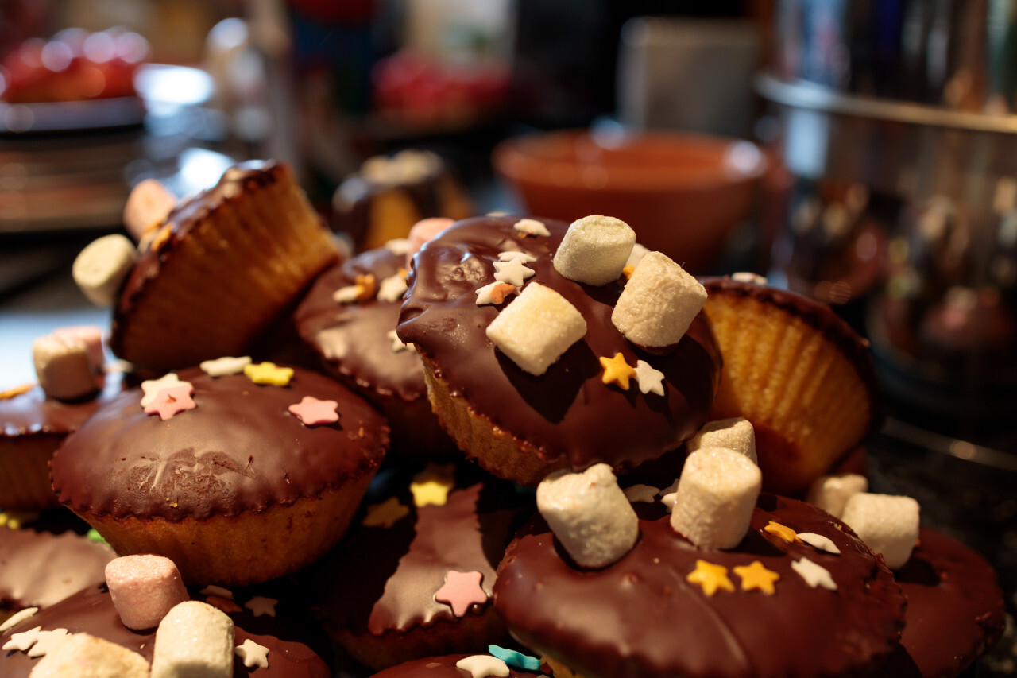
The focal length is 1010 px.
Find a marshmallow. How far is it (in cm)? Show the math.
Location: (716, 497)
Opposite edges: (701, 548), (730, 450)
Span in pixels = √((730 - 701)² + (548 - 450)²) = 102 px
Actual span ≈ 1.9 cm
Distance = focal length × actual span / span in pixels = 1010 × 1.9 / 102 = 18.8 cm
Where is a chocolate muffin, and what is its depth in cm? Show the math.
Location: (225, 470)
Opposite edges: (54, 489), (384, 455)
Span in pixels = √((384 - 54)² + (489 - 455)²) = 332 px
Actual span ≈ 7.2 cm
Distance = focal length × actual span / span in pixels = 1010 × 7.2 / 332 = 21.9 cm
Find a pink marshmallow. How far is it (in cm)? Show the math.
Location: (144, 588)
Opposite edges: (106, 576), (188, 600)
Span in pixels = √((188 - 106)² + (600 - 576)²) = 85 px
Actual span ≈ 1.7 cm
Distance = focal length × actual span / span in pixels = 1010 × 1.7 / 85 = 20.2 cm
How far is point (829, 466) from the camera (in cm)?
24.7
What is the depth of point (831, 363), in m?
0.24
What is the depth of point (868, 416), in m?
0.25
